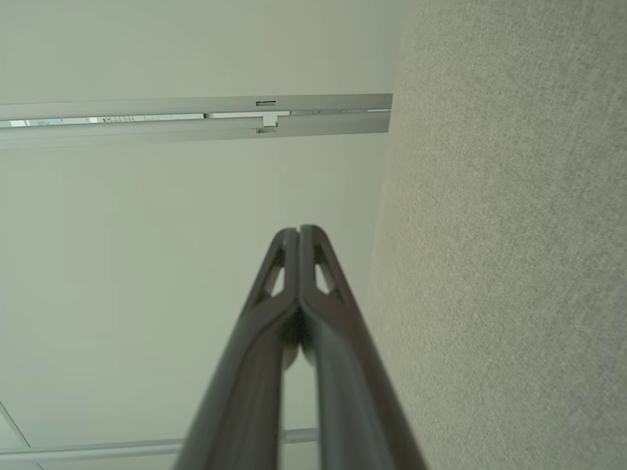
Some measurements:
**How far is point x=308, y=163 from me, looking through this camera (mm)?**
Somewhere near 769 millimetres.

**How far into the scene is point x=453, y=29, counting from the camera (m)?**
0.263 metres from the camera.

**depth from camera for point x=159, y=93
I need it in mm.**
The depth is 664 millimetres.

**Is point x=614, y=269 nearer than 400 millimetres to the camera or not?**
yes

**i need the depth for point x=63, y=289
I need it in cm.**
The camera is 81.9 centimetres from point x=63, y=289.

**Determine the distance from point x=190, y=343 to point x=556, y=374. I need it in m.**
About 0.839 metres.

